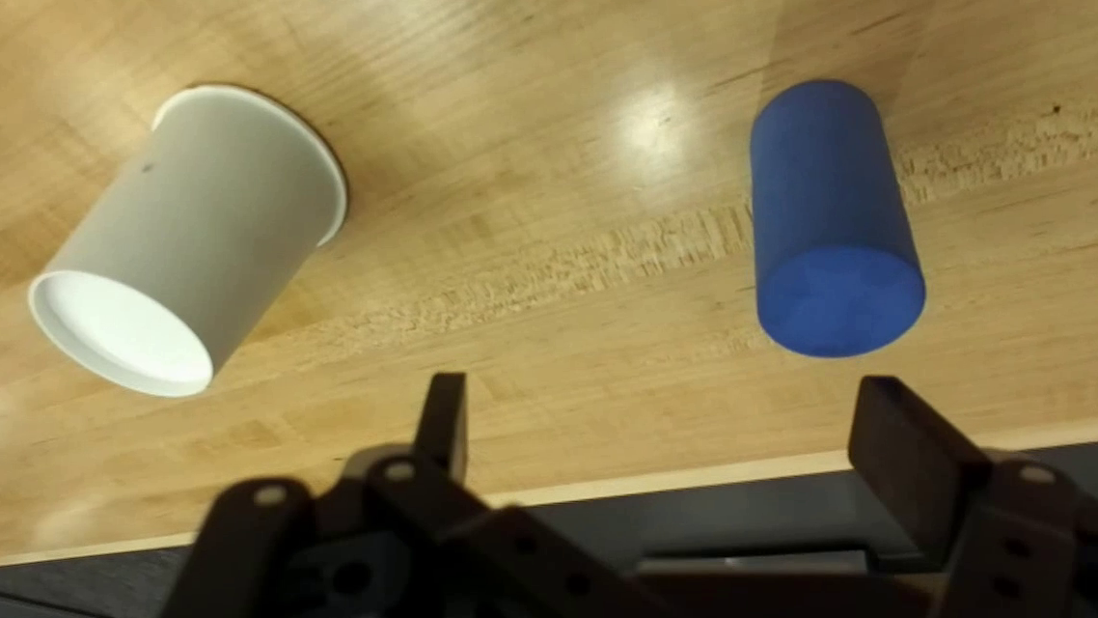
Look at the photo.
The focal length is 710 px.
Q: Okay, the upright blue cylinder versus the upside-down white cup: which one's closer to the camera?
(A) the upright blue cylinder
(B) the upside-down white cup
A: (A)
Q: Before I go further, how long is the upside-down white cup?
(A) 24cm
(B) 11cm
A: (B)
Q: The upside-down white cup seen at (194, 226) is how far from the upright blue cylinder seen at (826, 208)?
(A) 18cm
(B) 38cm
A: (A)
